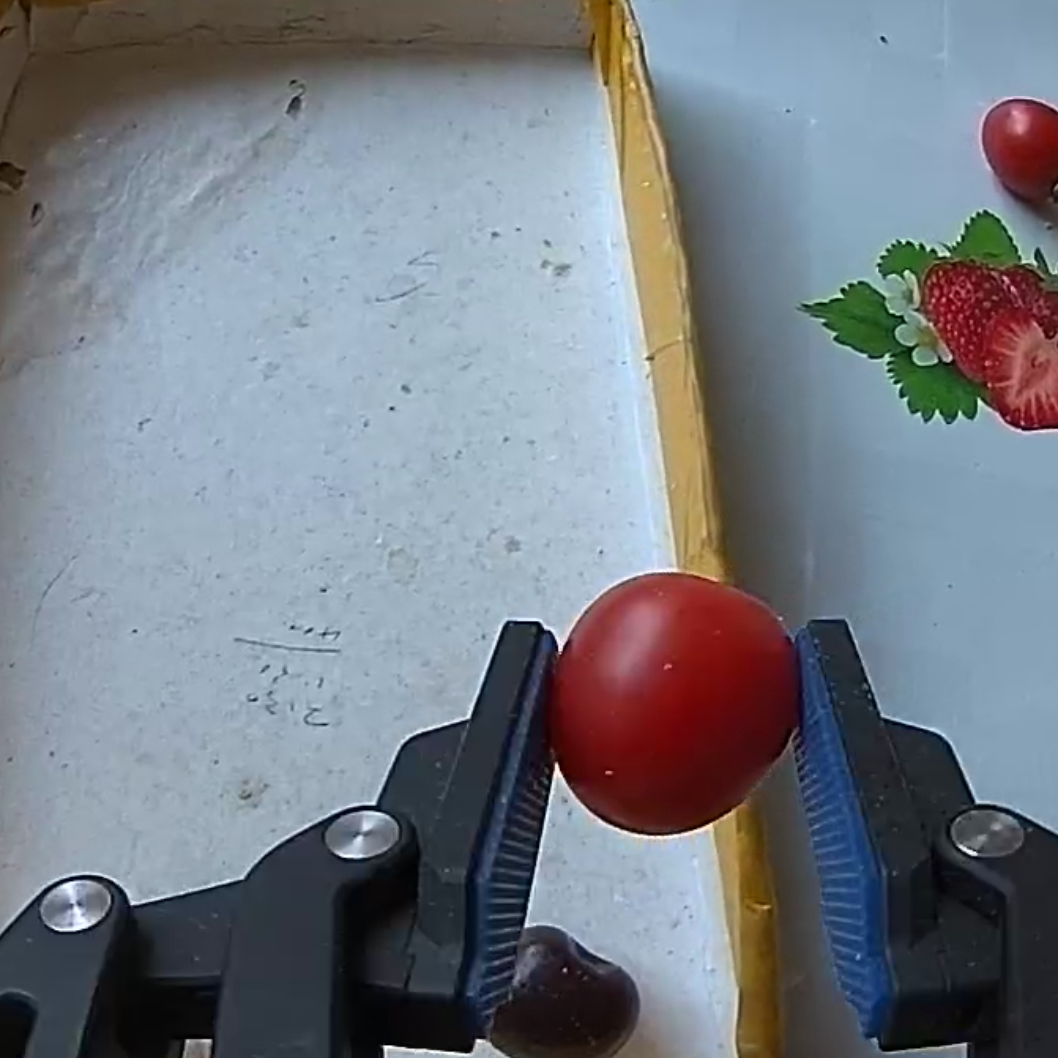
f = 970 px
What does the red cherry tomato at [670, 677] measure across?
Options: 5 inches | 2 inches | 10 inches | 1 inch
1 inch

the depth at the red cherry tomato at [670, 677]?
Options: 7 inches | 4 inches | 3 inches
4 inches

